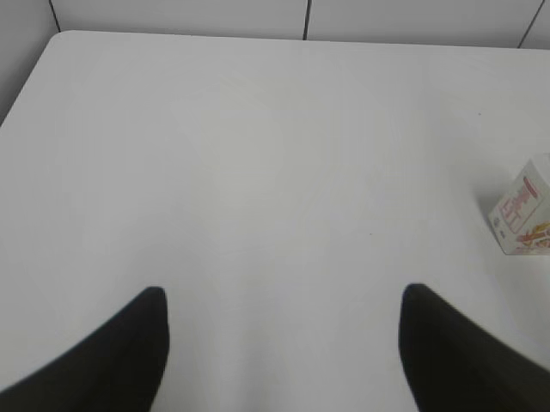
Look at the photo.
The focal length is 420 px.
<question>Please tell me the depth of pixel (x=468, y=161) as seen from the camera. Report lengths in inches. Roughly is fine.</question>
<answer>21</answer>
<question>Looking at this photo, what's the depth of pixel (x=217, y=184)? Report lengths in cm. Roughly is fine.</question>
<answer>48</answer>
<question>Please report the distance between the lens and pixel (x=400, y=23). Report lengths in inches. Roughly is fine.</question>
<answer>28</answer>
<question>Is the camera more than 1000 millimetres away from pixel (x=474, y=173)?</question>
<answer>no</answer>
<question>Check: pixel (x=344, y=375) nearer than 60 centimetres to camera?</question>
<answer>yes</answer>
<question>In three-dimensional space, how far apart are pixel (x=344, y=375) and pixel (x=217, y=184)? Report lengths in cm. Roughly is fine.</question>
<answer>24</answer>
